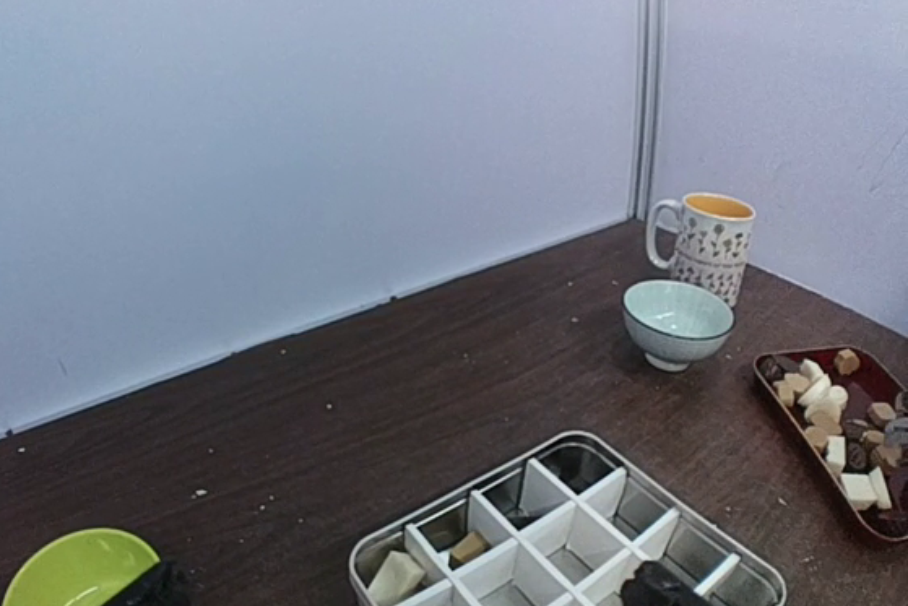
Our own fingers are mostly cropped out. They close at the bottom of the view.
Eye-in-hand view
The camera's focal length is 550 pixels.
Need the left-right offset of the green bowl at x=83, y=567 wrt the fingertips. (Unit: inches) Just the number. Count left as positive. 8.2
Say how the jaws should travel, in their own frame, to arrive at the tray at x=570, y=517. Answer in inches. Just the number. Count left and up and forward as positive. [-3.9, -5.9, 6.5]
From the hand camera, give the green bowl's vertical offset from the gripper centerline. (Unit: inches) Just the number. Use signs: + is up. -7.1
